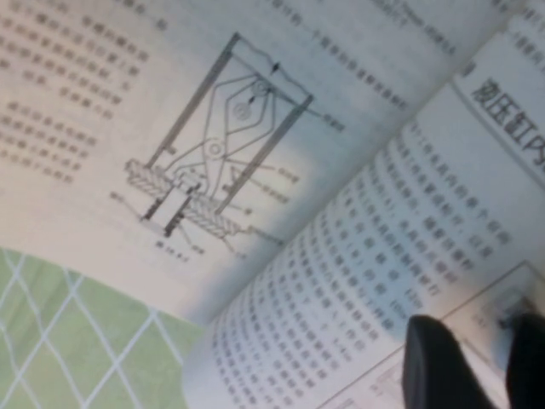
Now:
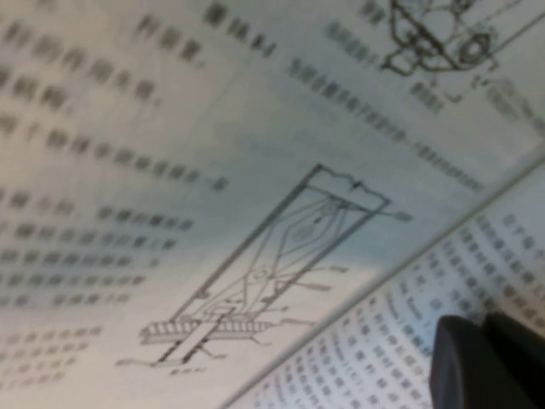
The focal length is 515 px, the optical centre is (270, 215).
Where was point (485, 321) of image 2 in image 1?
on the gripper
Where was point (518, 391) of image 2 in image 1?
on the gripper
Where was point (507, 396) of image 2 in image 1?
on the gripper
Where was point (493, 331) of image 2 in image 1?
on the gripper
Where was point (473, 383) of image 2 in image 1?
on the gripper
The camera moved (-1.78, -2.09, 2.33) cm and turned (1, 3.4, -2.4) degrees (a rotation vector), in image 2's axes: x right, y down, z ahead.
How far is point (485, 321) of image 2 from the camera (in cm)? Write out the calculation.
In image 1: it moves with the camera, so can't triangulate
Depth: about 11.2 cm
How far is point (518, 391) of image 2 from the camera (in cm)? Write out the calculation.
In image 1: it moves with the camera, so can't triangulate
Depth: about 8.6 cm
